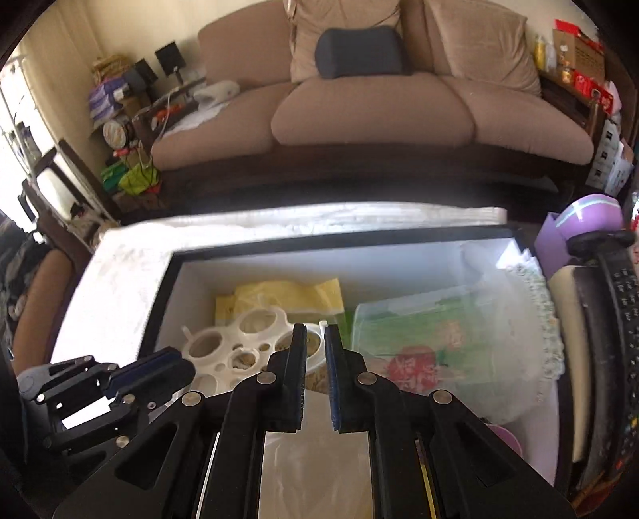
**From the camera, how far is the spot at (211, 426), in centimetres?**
Roughly 6.2 centimetres.

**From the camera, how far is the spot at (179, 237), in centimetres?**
Roughly 36.8 centimetres.

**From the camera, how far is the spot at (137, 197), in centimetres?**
Roughly 113.3 centimetres.

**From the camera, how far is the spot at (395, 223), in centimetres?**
Roughly 27.3 centimetres.

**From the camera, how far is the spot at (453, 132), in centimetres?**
Roughly 55.9 centimetres.

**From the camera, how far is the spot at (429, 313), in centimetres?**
Roughly 19.5 centimetres.

